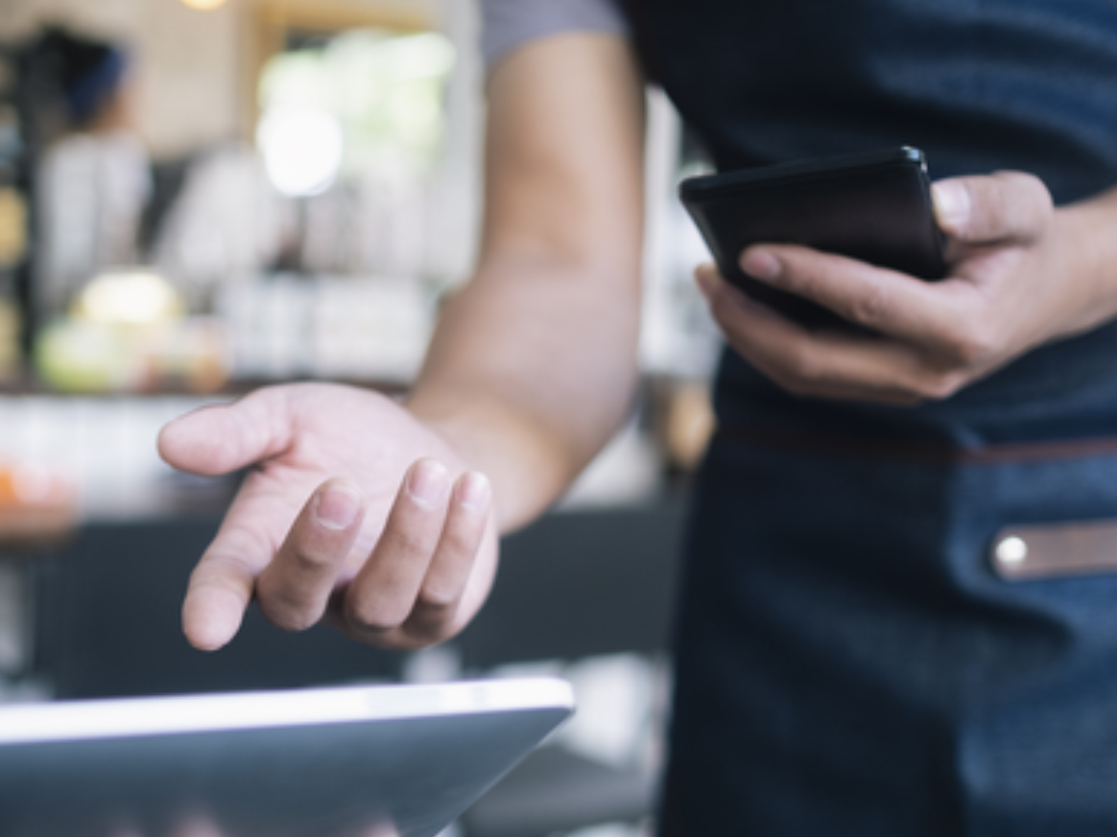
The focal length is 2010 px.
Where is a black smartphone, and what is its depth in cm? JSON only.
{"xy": [821, 220], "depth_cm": 71.7}
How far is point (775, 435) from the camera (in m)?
0.92
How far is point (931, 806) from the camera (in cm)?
86.7
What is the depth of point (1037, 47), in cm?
83.4
